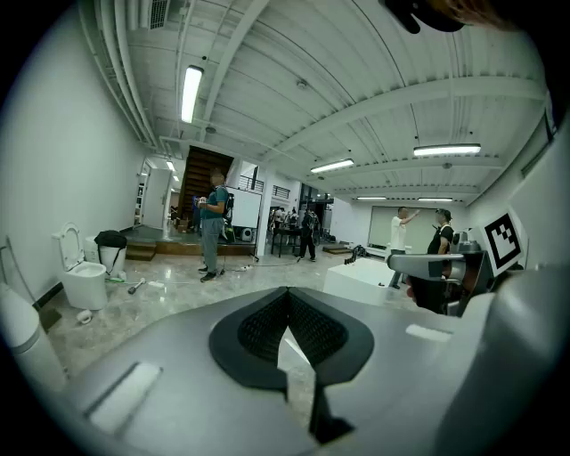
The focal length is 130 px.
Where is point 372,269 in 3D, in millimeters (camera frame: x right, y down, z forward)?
(1222, 637, 1687)

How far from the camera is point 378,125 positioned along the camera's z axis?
5.316 feet

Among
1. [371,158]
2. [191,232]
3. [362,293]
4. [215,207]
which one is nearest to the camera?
[362,293]

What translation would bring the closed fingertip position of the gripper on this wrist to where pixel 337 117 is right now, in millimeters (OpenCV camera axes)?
(743, -1661, 1499)

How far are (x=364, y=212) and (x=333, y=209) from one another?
1343mm

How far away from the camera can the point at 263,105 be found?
1657 mm

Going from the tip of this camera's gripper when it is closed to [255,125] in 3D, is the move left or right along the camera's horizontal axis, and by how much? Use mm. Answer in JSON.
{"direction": "left", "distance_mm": 618}

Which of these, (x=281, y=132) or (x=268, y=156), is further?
(x=268, y=156)

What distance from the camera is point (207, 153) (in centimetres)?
307.3

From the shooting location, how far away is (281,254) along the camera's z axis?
4280mm

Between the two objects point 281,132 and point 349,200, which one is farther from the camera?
point 349,200

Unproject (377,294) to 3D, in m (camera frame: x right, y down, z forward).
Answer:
(0.919, 0.711, 1.137)

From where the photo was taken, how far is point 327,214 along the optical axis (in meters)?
5.573

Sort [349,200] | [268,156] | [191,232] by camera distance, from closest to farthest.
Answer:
[268,156] → [191,232] → [349,200]

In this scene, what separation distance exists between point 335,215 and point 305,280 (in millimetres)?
4061

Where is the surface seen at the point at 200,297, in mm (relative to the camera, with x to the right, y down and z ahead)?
(-1061, 895, 1362)

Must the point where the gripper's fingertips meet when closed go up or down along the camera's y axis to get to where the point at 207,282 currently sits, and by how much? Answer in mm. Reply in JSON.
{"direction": "down", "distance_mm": 810}

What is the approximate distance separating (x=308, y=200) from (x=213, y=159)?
3.756 meters

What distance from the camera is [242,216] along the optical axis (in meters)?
3.073

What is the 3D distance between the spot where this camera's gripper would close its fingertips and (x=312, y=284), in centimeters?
247.3

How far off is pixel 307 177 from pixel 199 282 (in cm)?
427.8

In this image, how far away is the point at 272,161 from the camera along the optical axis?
12.010 ft

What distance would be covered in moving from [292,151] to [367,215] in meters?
3.957

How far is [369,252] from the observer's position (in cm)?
524.1

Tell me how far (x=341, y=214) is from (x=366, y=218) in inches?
42.13

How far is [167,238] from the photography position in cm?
256.5

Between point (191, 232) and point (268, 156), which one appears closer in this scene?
point (268, 156)
